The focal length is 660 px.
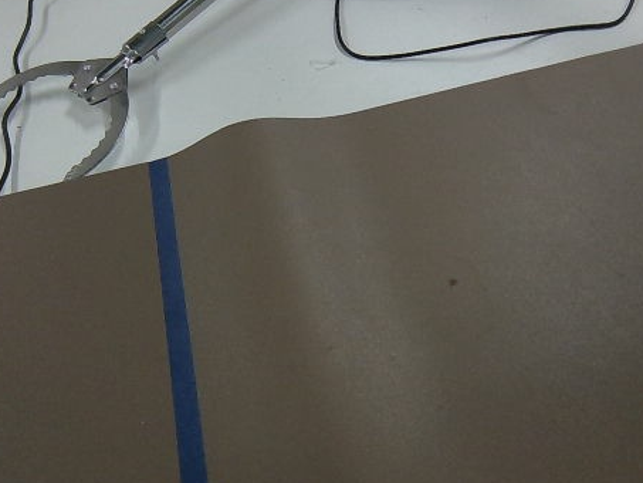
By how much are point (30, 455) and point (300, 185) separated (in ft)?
0.546

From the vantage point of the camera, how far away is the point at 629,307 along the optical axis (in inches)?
10.58

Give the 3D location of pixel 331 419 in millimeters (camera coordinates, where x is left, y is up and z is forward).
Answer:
(-4, -69, 256)

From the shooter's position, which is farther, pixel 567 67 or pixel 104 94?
pixel 104 94

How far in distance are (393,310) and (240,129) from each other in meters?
0.132

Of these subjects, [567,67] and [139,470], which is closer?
[139,470]

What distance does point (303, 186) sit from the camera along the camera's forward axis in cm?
32.8

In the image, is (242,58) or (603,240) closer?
(603,240)

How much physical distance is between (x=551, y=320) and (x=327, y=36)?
14.58 inches

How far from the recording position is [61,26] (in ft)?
2.011

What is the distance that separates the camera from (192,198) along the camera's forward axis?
0.332 metres

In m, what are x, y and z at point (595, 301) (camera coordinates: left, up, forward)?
(-0.115, -0.025, 0.272)

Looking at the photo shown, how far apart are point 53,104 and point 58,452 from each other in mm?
365

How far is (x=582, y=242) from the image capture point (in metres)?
0.291

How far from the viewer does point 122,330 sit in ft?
0.954

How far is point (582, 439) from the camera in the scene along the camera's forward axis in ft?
0.786

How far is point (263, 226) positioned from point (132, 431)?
0.356 feet

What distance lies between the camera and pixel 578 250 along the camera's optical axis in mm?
288

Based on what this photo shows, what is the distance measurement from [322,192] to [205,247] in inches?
2.47

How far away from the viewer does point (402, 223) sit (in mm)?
308

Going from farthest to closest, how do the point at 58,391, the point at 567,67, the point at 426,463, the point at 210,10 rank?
the point at 210,10 → the point at 567,67 → the point at 58,391 → the point at 426,463

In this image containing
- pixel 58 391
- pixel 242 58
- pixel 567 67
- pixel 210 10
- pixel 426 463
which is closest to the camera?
pixel 426 463

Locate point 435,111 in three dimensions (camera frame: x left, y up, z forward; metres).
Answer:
(-0.060, 0.069, 0.349)
